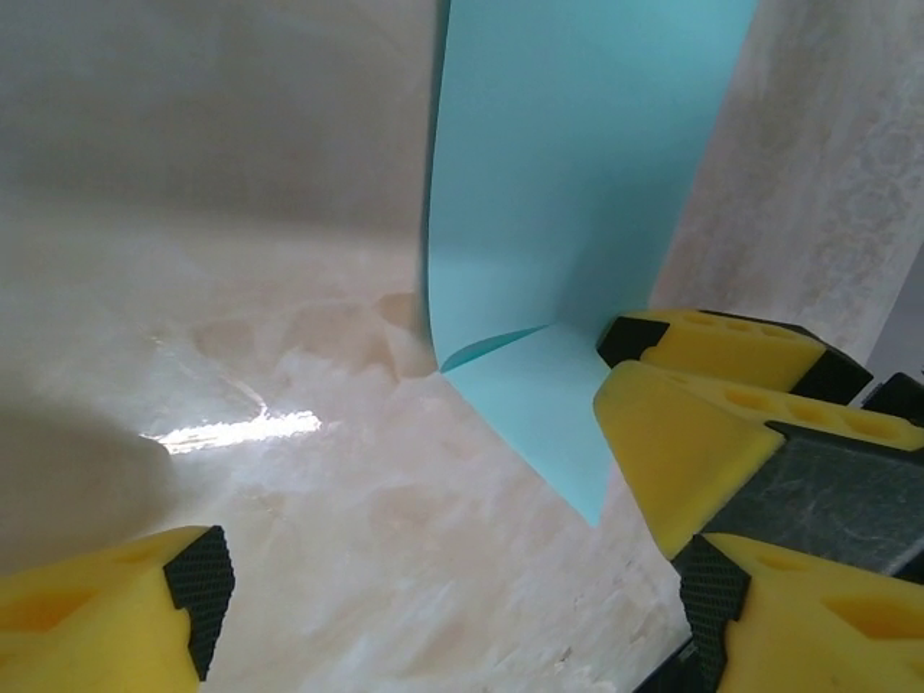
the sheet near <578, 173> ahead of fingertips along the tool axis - 0.077 meters
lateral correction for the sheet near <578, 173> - Right
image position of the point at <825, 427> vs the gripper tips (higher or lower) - Higher
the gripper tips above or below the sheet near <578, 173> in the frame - Below
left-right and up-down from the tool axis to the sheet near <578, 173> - Right by 0.030 meters, up by 0.050 meters
